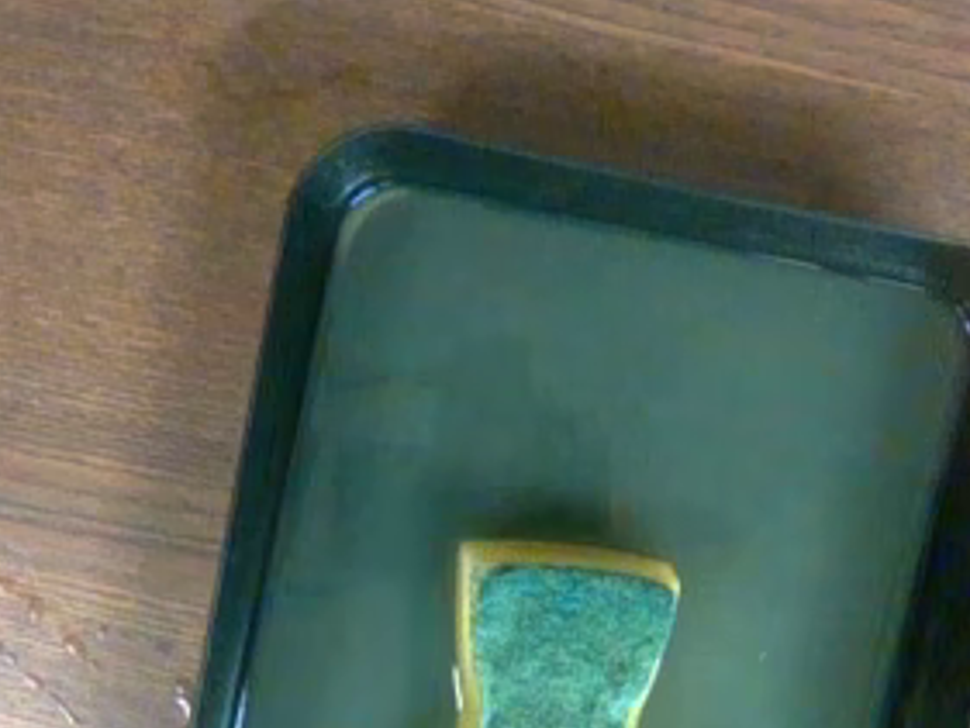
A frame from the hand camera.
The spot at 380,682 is 0 in above the table.
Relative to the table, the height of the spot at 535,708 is 1 in.
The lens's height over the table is 12 in.
